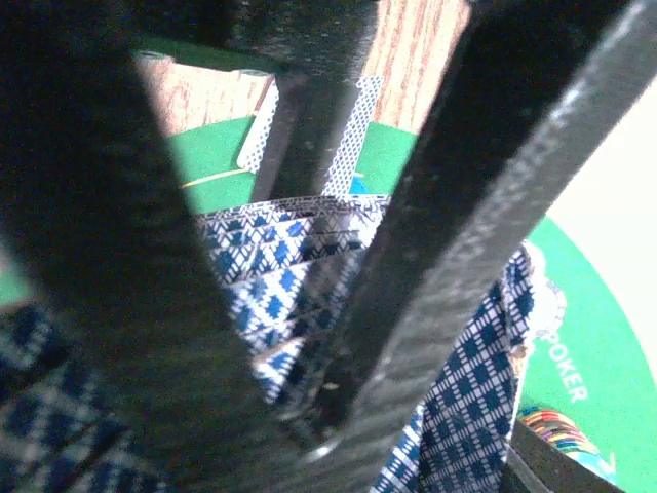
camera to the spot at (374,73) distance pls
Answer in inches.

10.6 in

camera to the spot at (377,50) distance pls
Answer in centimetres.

26.9 cm

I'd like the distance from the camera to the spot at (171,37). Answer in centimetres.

6.4 cm

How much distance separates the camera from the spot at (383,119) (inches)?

10.5 in

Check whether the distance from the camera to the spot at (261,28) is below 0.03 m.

no

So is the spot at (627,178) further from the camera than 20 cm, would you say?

yes

